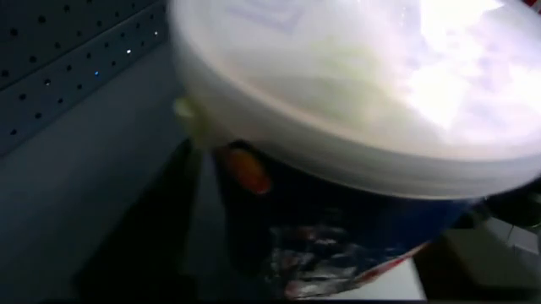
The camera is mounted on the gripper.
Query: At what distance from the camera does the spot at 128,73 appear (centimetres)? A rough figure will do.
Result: 35 centimetres
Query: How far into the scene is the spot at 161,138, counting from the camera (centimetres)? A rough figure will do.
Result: 28 centimetres
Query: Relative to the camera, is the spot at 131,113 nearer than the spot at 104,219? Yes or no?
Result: no
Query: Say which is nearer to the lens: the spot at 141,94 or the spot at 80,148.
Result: the spot at 80,148
